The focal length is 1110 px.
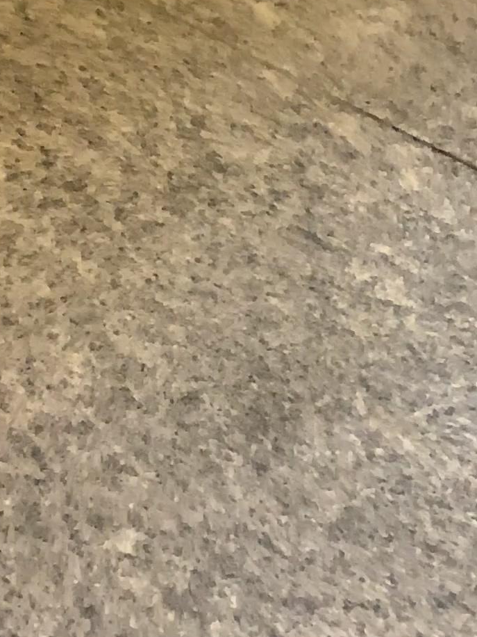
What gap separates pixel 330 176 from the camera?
98.5 inches

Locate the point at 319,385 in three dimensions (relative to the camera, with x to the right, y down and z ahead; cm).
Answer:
(15, 13, 207)

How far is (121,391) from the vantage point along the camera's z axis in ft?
6.87

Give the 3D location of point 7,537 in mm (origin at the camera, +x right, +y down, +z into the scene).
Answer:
(-389, 367, 1884)

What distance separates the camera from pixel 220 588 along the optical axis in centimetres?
179

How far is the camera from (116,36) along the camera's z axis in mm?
2948

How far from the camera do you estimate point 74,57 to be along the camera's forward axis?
9.48 feet

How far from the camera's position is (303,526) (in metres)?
1.86

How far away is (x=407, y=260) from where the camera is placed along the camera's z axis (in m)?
2.30

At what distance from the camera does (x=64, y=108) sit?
273cm

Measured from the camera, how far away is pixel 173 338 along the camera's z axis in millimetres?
2180

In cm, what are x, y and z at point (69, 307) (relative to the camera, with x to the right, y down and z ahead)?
(-34, -2, 226)
